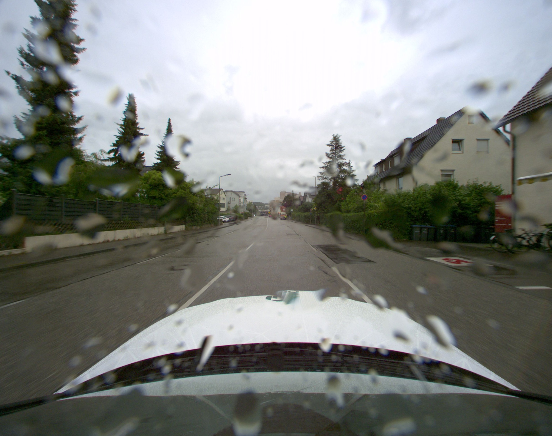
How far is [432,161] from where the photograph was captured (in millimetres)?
17313

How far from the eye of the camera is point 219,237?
15993 millimetres

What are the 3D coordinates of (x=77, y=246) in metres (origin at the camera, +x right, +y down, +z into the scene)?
(-10.15, 1.46, 10.34)

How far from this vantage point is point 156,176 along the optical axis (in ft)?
68.3

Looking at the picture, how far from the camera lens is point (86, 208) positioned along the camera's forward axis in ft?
38.6

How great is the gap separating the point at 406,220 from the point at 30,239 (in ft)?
60.6

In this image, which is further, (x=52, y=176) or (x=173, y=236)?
(x=173, y=236)

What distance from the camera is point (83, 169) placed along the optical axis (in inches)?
647

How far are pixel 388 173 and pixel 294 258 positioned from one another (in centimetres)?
1854

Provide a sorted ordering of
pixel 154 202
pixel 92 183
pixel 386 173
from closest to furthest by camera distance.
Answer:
pixel 92 183
pixel 154 202
pixel 386 173

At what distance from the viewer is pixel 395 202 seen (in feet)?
41.4

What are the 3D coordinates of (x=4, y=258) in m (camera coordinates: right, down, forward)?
(-9.93, 1.50, 7.45)

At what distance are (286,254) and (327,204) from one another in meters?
22.9

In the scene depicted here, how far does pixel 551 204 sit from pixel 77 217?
74.0 ft

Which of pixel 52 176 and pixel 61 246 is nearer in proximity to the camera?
pixel 61 246

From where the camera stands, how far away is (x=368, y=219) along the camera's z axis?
14685mm

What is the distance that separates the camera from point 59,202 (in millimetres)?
10252

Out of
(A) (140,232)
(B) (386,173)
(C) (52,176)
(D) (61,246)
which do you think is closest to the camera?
(D) (61,246)

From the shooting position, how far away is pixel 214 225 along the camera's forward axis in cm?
3296

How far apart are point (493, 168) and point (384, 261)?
1849 cm

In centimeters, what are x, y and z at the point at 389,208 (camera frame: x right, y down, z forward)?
(709, -53, 1336)

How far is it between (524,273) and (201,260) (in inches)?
370
